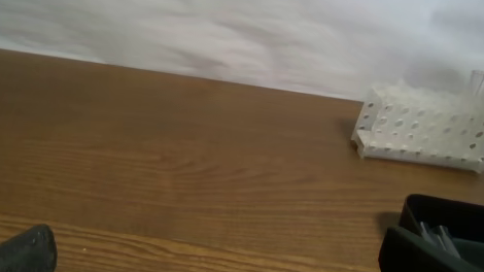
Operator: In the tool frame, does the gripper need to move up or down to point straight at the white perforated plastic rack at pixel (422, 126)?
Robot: down
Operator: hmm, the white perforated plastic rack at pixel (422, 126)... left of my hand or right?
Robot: right
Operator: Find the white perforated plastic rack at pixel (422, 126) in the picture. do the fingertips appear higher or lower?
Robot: lower
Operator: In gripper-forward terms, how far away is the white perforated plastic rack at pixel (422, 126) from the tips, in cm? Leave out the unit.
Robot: 32.8
